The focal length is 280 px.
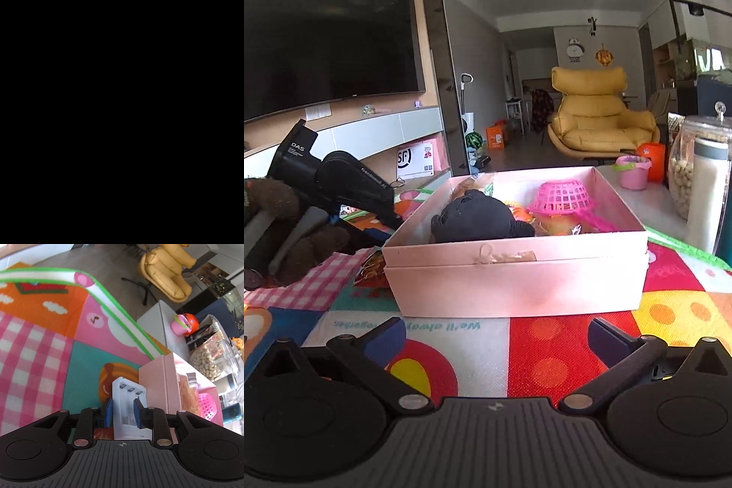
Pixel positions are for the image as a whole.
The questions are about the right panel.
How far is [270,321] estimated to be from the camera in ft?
0.79

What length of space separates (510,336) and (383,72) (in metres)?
1.78

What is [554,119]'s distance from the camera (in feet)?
5.41

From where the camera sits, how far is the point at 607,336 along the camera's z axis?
0.10m

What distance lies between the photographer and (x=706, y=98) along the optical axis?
1.29m

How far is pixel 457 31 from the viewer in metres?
2.71

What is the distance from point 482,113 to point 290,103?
3.23m

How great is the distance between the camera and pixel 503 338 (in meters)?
0.19

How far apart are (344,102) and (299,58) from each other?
1.339 ft

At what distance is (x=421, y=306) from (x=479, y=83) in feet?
13.33

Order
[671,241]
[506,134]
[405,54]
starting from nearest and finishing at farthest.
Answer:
[671,241], [405,54], [506,134]

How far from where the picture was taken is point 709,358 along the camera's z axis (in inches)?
2.49

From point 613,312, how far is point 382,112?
5.577ft

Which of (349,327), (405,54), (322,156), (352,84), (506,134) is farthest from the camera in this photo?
(506,134)

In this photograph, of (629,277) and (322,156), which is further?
(322,156)

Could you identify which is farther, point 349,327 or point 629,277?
point 349,327

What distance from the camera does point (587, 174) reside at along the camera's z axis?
328mm

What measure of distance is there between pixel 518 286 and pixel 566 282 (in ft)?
0.11

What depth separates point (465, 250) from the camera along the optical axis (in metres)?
0.19

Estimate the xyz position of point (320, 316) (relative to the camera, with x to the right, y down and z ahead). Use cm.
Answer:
(-17.2, 7.3, 24.3)

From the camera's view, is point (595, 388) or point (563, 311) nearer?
point (595, 388)

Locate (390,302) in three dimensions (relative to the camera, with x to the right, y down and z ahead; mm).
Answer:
(-93, 55, 251)

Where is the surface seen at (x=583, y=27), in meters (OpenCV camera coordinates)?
(1.681, -3.905, 3.690)
